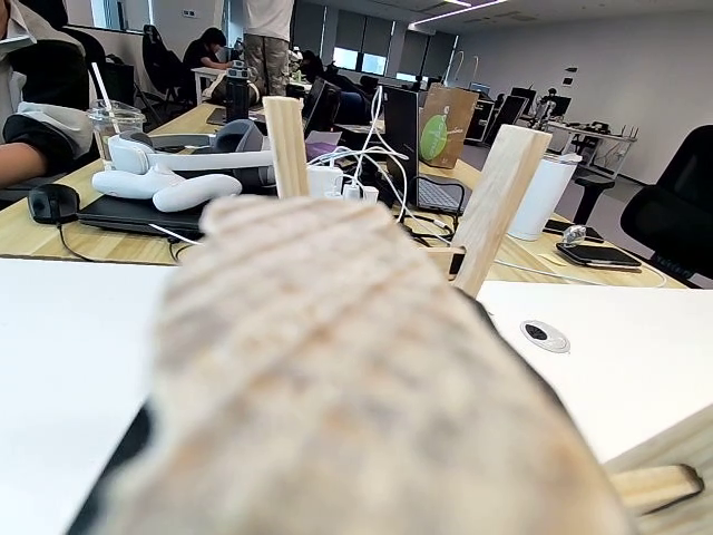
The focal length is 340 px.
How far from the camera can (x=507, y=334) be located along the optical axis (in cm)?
42.0

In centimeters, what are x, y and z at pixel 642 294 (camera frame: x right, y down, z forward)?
(49.0, 2.9, 57.8)

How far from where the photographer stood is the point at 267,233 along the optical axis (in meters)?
0.078

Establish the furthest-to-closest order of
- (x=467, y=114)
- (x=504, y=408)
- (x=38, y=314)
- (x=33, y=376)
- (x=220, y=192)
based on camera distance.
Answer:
1. (x=467, y=114)
2. (x=220, y=192)
3. (x=38, y=314)
4. (x=33, y=376)
5. (x=504, y=408)

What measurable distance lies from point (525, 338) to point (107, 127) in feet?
2.460

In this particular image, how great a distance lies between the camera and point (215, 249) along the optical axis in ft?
0.233

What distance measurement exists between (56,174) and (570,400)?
100.3 centimetres

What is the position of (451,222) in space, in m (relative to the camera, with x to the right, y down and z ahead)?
(0.220, -0.128, 0.772)

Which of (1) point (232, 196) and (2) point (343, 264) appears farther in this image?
(1) point (232, 196)

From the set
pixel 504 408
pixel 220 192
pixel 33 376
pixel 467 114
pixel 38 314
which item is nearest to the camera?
pixel 504 408

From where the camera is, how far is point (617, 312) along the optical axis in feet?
1.679

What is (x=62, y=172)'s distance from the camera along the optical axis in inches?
28.79

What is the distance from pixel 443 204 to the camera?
841 mm

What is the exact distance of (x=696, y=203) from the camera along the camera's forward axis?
1.225m

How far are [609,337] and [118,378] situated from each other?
1.847 ft

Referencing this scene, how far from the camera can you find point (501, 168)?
0.240 metres

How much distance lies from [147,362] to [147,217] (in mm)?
272

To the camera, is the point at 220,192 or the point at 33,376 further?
the point at 220,192

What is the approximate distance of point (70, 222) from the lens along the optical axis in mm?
483

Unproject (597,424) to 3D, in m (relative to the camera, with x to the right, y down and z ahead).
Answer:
(0.230, 0.139, 0.321)

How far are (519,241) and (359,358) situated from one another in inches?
30.65

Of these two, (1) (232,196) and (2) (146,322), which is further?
(1) (232,196)

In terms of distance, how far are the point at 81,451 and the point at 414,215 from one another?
67.4 cm
